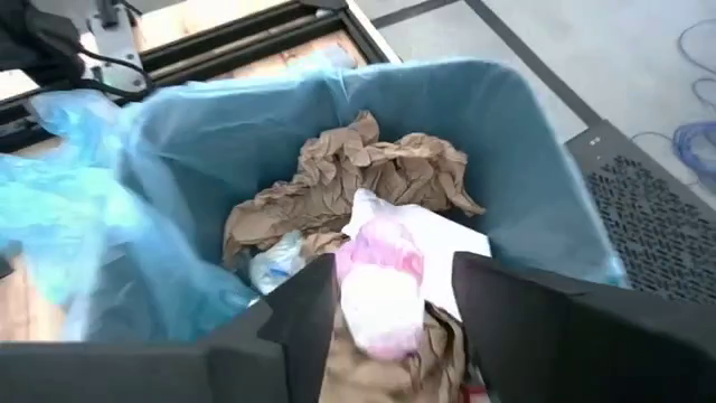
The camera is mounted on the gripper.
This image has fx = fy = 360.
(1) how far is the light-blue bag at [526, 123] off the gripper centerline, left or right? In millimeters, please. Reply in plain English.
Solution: The lateral move that lines the hand up with the light-blue bag at [526, 123] is 67 millimetres to the right.
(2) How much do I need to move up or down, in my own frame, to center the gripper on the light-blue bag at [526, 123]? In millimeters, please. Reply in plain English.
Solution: From the hand camera's perspective, the light-blue bag at [526, 123] is offset from the gripper centerline by 31 millimetres up.
